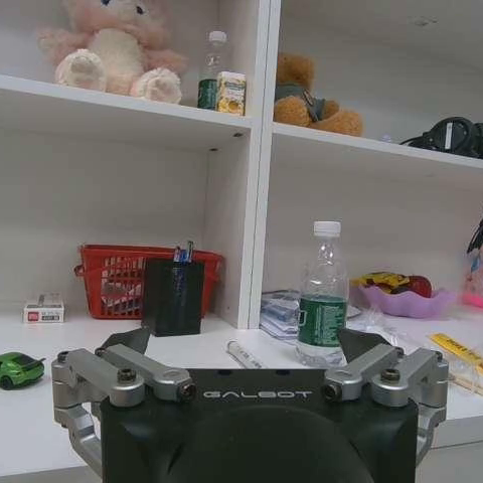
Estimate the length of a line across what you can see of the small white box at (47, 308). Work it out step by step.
Actual span ≈ 5.6 cm
Endpoints: (24, 308), (63, 308)
Apparent span = 63 − 24 = 39 px
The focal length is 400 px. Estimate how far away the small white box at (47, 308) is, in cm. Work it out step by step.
Distance from the camera = focal length × actual span ÷ apparent span = 400 × 5.6 ÷ 39 = 57.4 cm
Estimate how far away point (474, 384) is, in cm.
41.9
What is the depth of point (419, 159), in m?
0.771
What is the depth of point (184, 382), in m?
0.120
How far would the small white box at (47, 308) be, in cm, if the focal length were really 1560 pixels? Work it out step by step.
Distance from the camera = focal length × actual span ÷ apparent span = 1560 × 5.6 ÷ 39 = 224.0 cm
